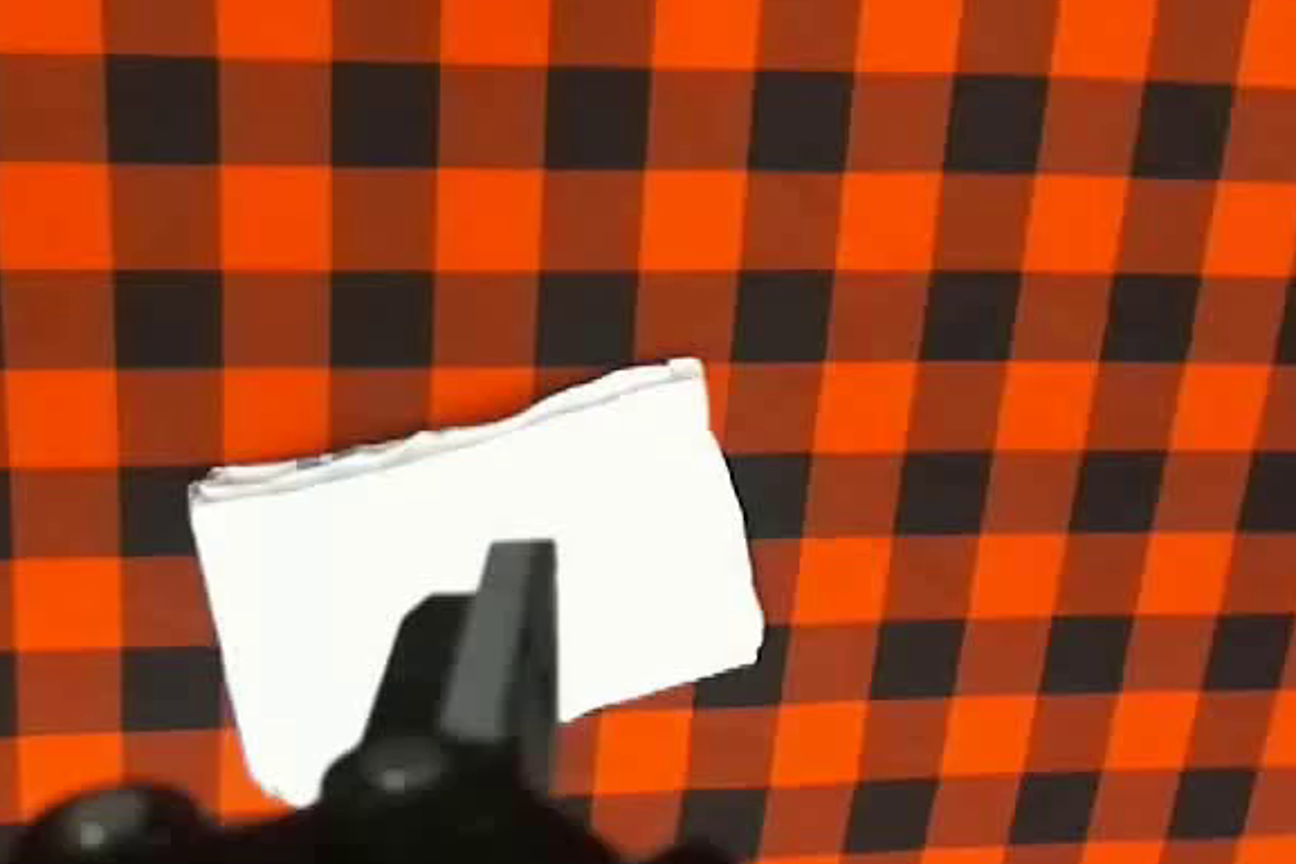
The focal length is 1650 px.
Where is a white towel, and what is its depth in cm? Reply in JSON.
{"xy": [347, 532], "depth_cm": 66.9}
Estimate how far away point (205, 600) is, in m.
0.679
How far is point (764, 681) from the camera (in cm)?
73.0
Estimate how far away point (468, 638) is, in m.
0.134
